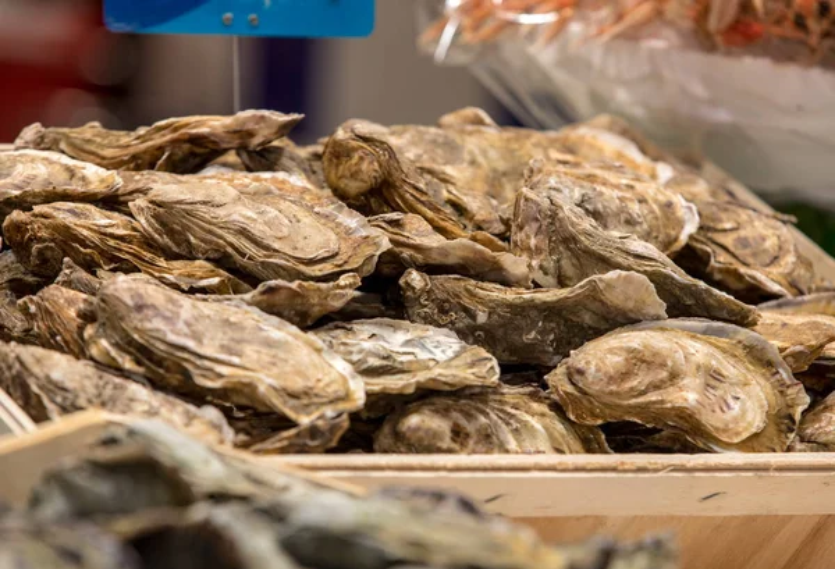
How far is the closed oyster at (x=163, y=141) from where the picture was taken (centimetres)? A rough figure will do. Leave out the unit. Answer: 59
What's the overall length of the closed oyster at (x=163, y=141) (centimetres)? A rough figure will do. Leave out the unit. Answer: 11
